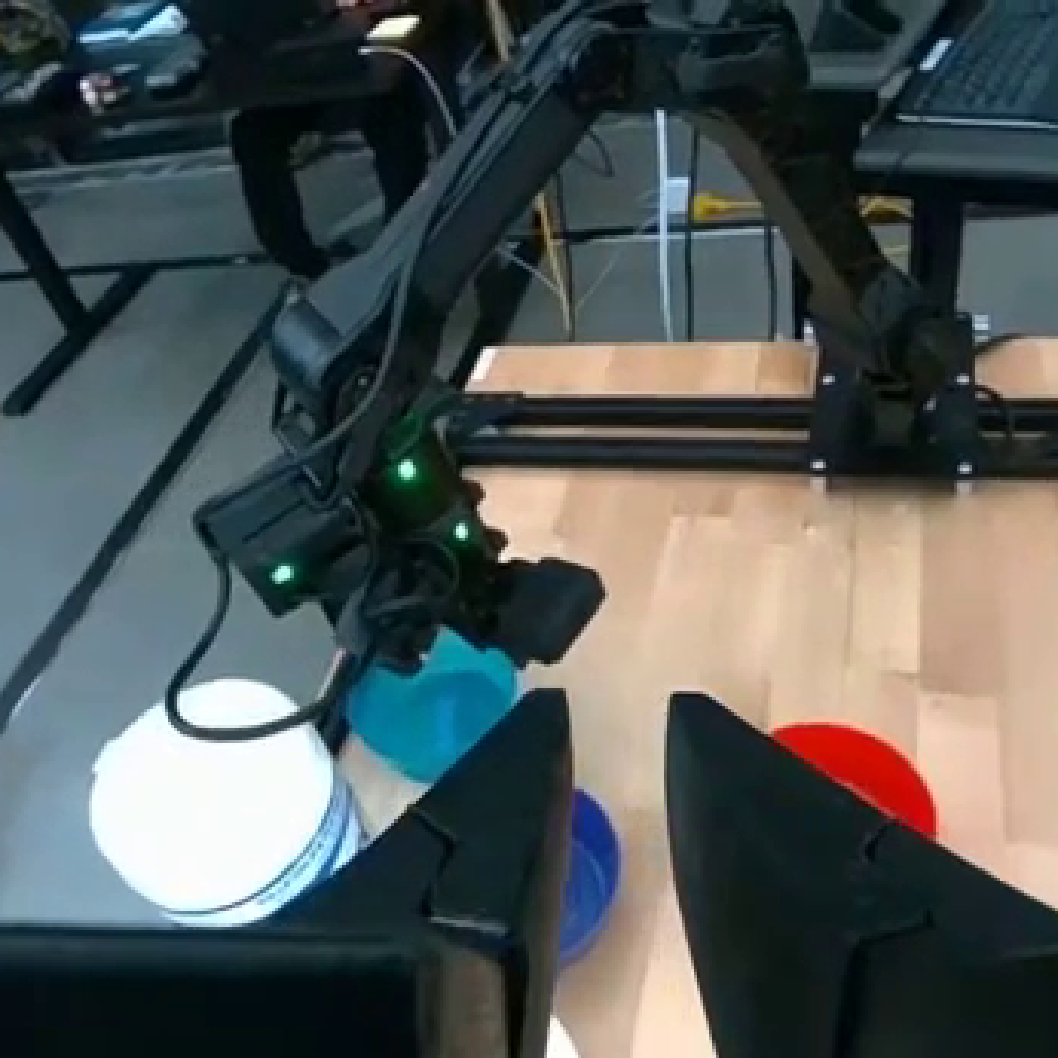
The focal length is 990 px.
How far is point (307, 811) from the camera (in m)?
0.42
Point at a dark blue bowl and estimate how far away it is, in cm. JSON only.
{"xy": [594, 842], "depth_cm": 57.8}
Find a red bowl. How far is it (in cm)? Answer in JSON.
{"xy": [888, 775], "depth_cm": 56.3}
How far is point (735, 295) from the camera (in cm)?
232.6
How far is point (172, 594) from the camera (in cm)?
203.9
